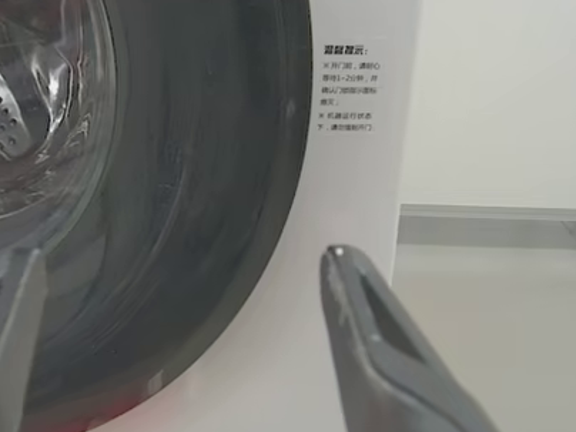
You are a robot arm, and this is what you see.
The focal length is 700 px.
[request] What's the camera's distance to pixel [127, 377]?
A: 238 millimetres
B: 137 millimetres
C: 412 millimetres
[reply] C
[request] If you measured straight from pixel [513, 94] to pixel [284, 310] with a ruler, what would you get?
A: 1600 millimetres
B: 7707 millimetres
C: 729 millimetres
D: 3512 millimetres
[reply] C
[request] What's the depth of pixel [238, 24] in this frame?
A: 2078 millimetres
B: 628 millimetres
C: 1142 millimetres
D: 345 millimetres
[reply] D
